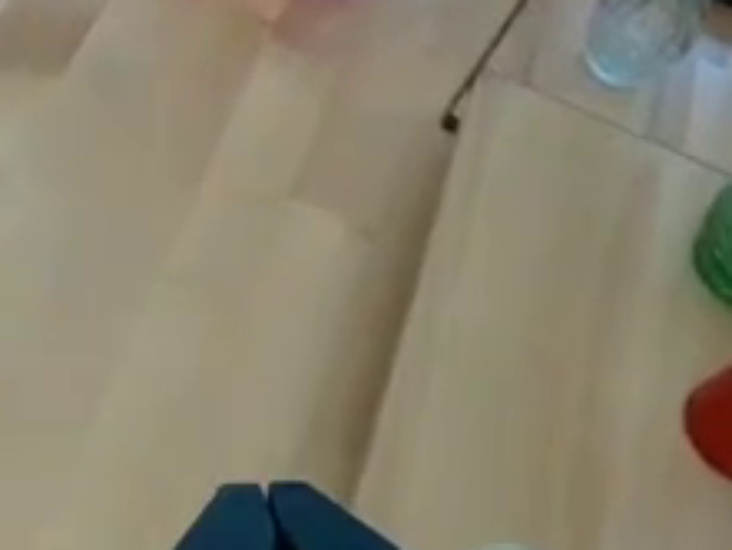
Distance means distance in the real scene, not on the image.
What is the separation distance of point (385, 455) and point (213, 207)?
0.171 m

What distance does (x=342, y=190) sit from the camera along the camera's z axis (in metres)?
0.603

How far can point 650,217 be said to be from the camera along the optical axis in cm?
60.7

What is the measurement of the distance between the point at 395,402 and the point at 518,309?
0.088 m

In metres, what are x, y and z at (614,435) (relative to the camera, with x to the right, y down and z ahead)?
(0.112, 0.076, 0.526)

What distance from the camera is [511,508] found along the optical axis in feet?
1.596

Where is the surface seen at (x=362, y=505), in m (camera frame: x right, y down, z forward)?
(-0.003, 0.098, 0.460)

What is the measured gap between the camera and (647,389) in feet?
1.794

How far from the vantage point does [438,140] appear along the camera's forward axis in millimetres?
647

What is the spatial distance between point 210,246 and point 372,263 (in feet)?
0.292

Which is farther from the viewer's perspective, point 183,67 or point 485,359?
point 183,67

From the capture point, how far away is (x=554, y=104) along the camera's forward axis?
0.626 metres

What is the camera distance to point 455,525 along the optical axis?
0.472 m

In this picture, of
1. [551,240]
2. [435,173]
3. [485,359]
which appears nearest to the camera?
[485,359]

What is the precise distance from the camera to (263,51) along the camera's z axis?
24.95 inches

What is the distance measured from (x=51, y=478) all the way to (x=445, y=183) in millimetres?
251

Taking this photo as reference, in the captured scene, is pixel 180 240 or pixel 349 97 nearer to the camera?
pixel 180 240

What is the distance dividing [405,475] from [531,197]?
18.0 centimetres

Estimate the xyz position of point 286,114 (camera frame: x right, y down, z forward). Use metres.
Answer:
(-0.047, -0.091, 0.616)

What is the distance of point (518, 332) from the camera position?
53.7 cm

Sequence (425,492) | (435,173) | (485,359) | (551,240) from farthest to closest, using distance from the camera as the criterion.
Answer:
1. (435,173)
2. (551,240)
3. (485,359)
4. (425,492)

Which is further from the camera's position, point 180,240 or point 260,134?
point 260,134

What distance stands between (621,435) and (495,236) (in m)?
0.114
